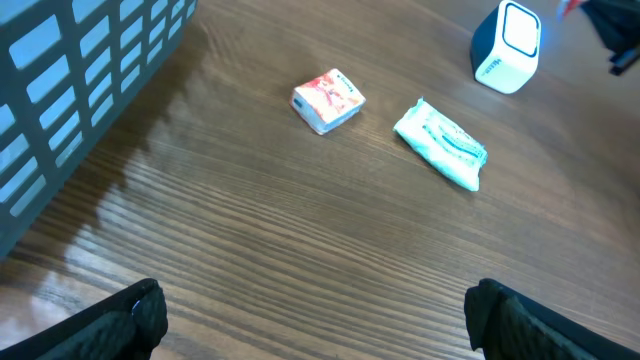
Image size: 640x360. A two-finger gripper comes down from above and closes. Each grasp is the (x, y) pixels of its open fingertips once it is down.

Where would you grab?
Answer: [[301, 80], [350, 135]]

